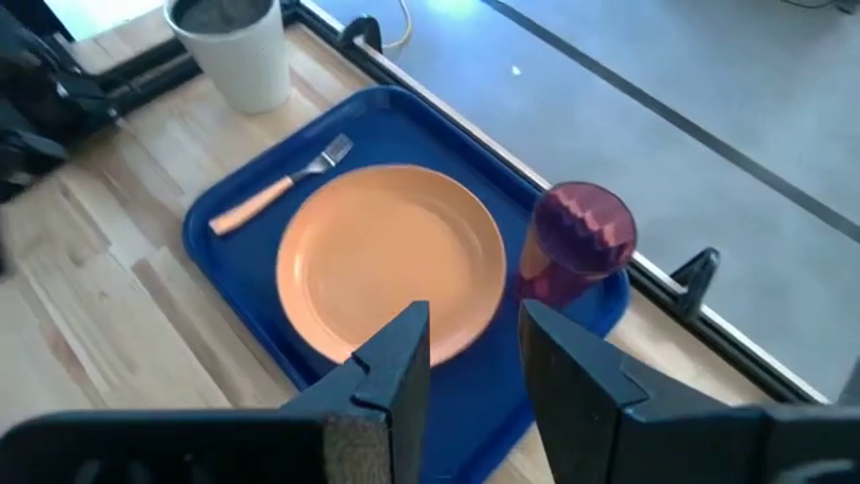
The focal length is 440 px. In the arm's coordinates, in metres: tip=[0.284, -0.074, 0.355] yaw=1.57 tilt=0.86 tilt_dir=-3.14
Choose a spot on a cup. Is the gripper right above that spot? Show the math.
Cup: at (581, 237)
Spot straight below the gripper: (450, 441)
Offset right in the image: about 0.107 m
Offset up in the image: about 0.144 m
Image right, in the arm's axes = (cos(yaw), sin(yaw)) = (cos(1.57), sin(1.57)) = (0.001, 1.000)
Image up, in the arm's axes = (-sin(yaw), cos(yaw)) = (-1.000, 0.001)
Move = offset right * image right + offset up * image up = 0.107 * (0.001, 1.000) + 0.144 * (-1.000, 0.001) = (-0.144, 0.107) m
Target = tip + move = (0.284, -0.074) + (-0.144, 0.107) = (0.140, 0.033) m
Length of the move = sqrt((-0.144)^2 + 0.107^2) = 0.179 m
Lined up (within 0.02 m)? 0.179 >= 0.02, so no
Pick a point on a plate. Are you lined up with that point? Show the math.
Plate: at (393, 244)
Spot straight below the gripper: (450, 441)
Offset right in the image: about -0.067 m
Offset up in the image: about 0.213 m
Image right, in the arm's axes = (cos(yaw), sin(yaw)) = (cos(1.57), sin(1.57)) = (0.001, 1.000)
Image up, in the arm's axes = (-sin(yaw), cos(yaw)) = (-1.000, 0.001)
Move = offset right * image right + offset up * image up = -0.067 * (0.001, 1.000) + 0.213 * (-1.000, 0.001) = (-0.213, -0.067) m
Target = tip + move = (0.284, -0.074) + (-0.213, -0.067) = (0.071, -0.141) m
Length of the move = sqrt((-0.213)^2 + (-0.067)^2) = 0.223 m
Lined up (within 0.02 m)? 0.223 >= 0.02, so no
